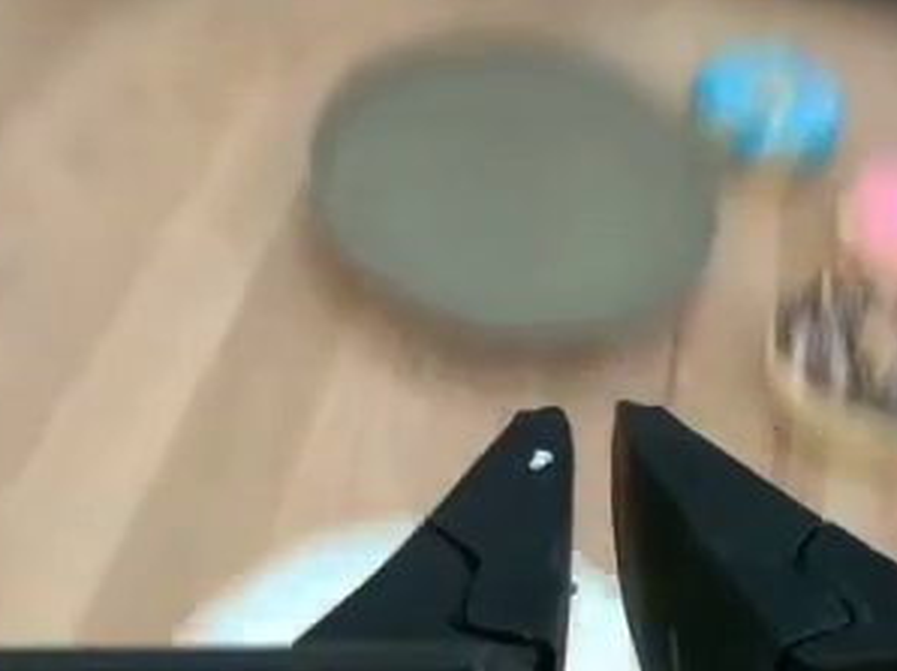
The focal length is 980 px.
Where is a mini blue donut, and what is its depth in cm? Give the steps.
Position in the image: (763, 85)
Endpoints: (692, 94), (841, 111)
Apparent span = √((841 - 692)² + (111 - 94)²) = 150 px
Physical span ≈ 8.1 cm
Distance from the camera = focal length × physical span / apparent span = 980 × 8.1 / 150 = 52.9 cm
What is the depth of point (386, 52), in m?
0.542
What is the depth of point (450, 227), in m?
0.460
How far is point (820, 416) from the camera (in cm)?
41.1
